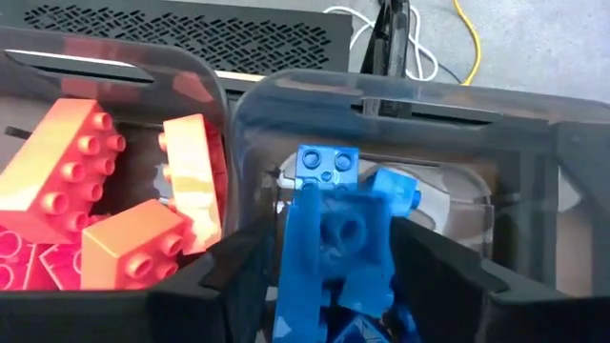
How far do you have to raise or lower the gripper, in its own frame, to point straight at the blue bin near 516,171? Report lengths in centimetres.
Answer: 0.1 cm up
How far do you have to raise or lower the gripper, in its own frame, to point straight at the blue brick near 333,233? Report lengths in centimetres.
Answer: 1.2 cm down
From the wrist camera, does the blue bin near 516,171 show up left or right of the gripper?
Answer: right
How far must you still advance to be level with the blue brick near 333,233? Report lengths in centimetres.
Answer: ~1.3 cm
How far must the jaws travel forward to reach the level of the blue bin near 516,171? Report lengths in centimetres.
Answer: ~5.1 cm
